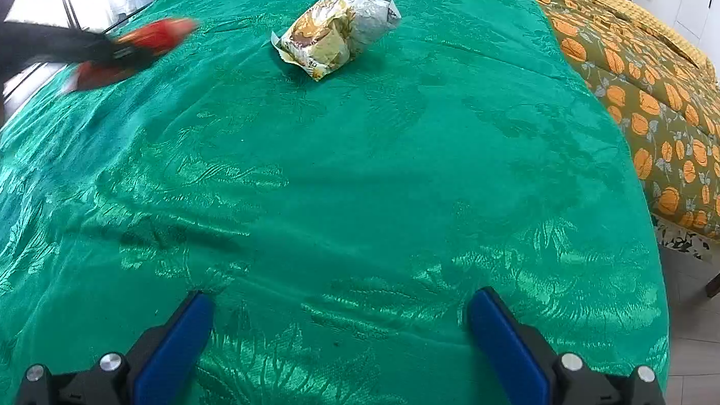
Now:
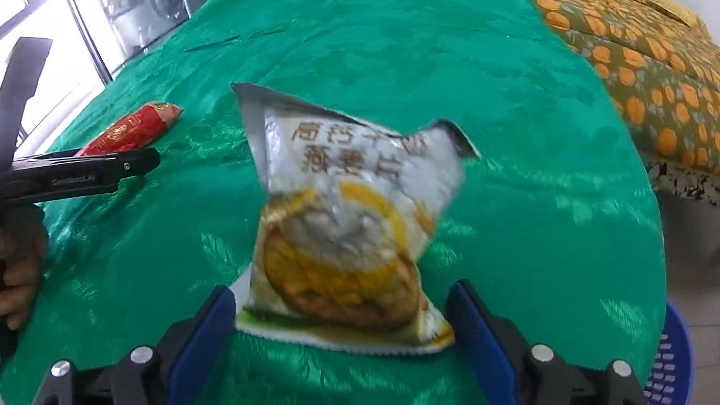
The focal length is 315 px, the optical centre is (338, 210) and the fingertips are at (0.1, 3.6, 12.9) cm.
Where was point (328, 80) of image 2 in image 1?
[286, 106]
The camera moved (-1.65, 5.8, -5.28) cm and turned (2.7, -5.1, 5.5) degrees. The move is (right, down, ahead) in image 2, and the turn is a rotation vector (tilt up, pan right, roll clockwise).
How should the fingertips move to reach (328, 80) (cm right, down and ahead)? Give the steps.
Same point in image 1: (286, 106)
Lens distortion: too large to triangulate
Depth by eye ≈ 23.6 cm
Right of the camera ≈ -0.8 cm
Down from the camera ≈ -10.4 cm
From the fingertips = (right, down, depth) − fingertips = (-0.8, -10.4, 23.6) − (0.1, 3.6, 12.9) = (-0.9, -14.0, 10.7) cm
Between the fingers? no
